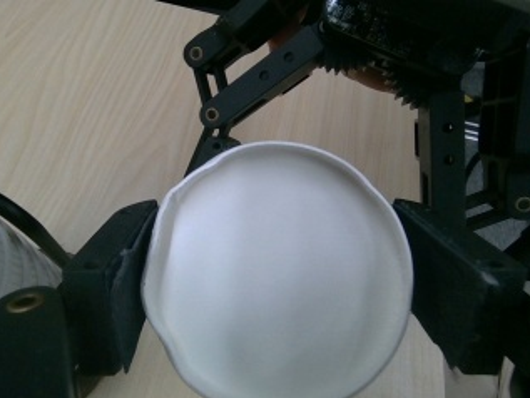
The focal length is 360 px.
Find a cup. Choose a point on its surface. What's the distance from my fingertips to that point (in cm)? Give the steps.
Where the fingertips would meet: pixel (270, 224), depth ≈ 11.4 cm
Cup: pixel (278, 276), depth ≈ 7.9 cm
Forward = object depth − fingertip depth = 7.9 − 11.4 = -3.5 cm
Right of the fingertips ≈ -0.1 cm
Down from the fingertips ≈ 0.9 cm
Total distance = √(forward² + right² + down²) = √((-3.5)² + (-0.1)² + 0.9²) = 3.6 cm
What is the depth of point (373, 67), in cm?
12.2
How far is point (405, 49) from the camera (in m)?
0.112
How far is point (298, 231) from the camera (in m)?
0.082
